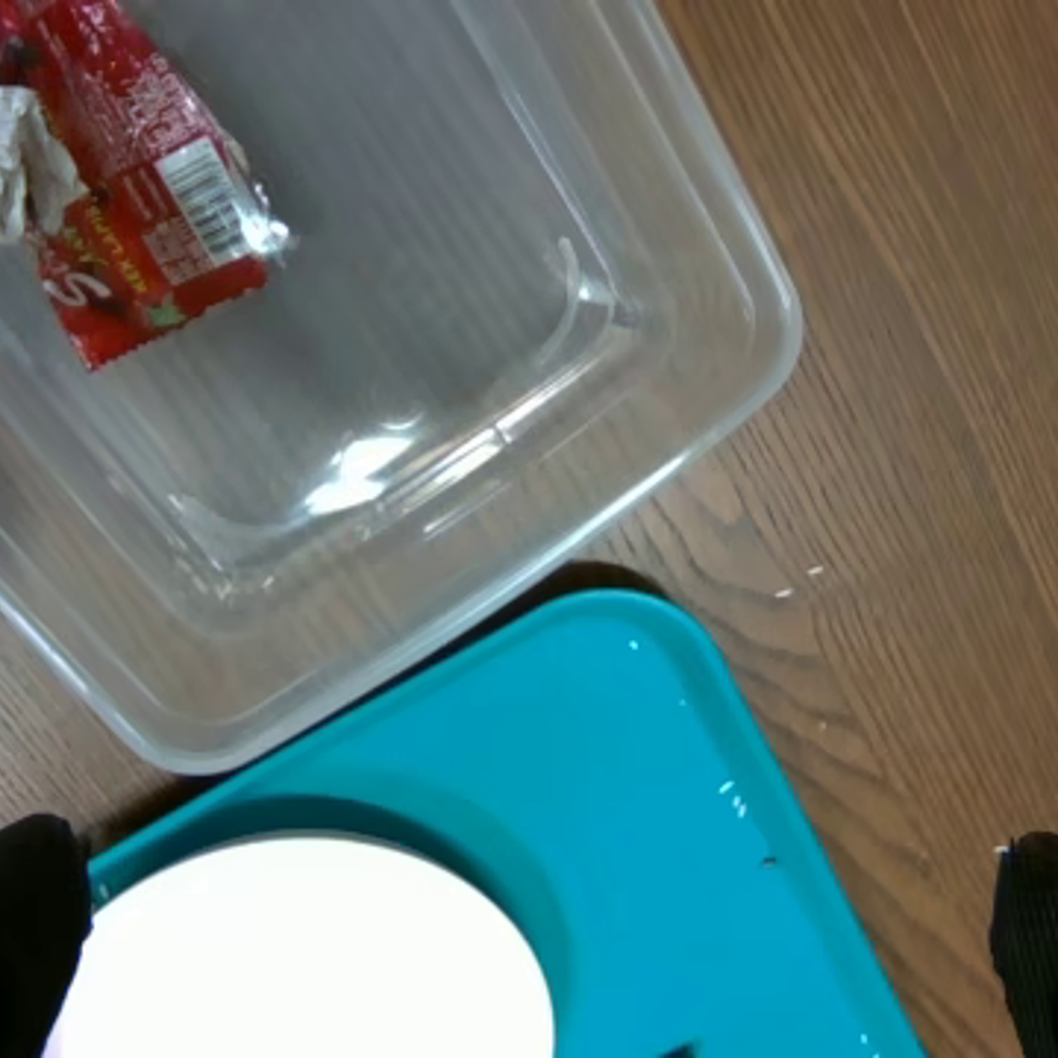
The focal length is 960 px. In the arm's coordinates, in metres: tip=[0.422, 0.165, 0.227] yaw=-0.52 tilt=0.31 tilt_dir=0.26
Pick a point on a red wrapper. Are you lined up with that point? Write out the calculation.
Red wrapper: at (160, 251)
Going straight down, the gripper lands at: (388, 469)
Gap right in the picture ≈ -0.062 m
Gap up in the picture ≈ 0.067 m
Picture right, in the arm's axes = (cos(yaw), sin(yaw)) = (cos(-0.52), sin(-0.52)) = (0.868, -0.497)
Picture up, in the arm's axes = (-sin(yaw), cos(yaw)) = (0.497, 0.868)
Move = gap right * picture right + gap up * picture up = -0.062 * (0.868, -0.497) + 0.067 * (0.497, 0.868) = (-0.021, 0.089) m
Goal = tip + move = (0.422, 0.165) + (-0.021, 0.089) = (0.401, 0.254) m
Distance to move = sqrt((-0.021)^2 + 0.089^2) = 0.091 m
Lined up (within 0.02 m)? 0.091 >= 0.02, so no
